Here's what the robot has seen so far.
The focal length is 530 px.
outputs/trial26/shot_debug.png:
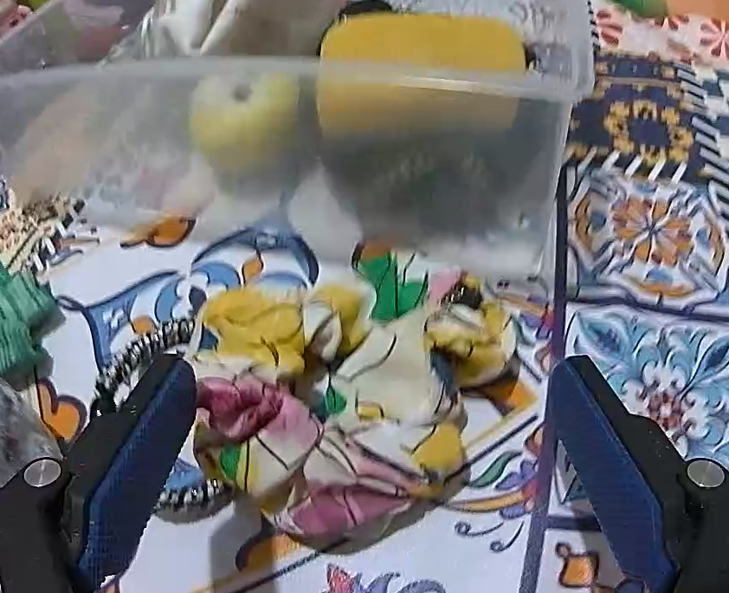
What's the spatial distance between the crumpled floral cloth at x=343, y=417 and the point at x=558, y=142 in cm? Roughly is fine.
8 centimetres

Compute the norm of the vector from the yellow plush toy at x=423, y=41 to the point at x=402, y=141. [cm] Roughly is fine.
4 centimetres

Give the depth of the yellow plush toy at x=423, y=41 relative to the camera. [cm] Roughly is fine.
15 centimetres

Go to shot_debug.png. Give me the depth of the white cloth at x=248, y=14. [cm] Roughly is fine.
20 centimetres

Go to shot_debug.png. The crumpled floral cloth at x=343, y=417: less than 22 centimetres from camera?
yes

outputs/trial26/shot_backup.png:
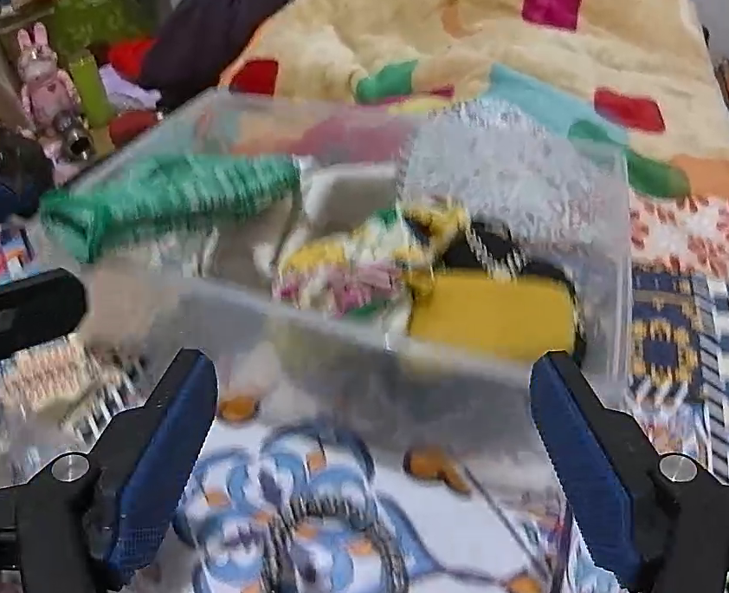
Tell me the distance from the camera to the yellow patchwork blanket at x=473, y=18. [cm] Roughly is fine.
67 centimetres

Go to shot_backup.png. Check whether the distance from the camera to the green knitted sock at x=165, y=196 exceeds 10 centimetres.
yes

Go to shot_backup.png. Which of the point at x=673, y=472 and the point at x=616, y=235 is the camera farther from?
the point at x=616, y=235

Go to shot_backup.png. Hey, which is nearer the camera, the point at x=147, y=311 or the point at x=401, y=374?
the point at x=401, y=374

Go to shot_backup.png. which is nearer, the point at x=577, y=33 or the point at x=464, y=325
the point at x=464, y=325

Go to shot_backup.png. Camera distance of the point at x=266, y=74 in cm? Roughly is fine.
72 centimetres

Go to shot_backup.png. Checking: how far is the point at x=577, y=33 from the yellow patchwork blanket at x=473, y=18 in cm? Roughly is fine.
15 centimetres

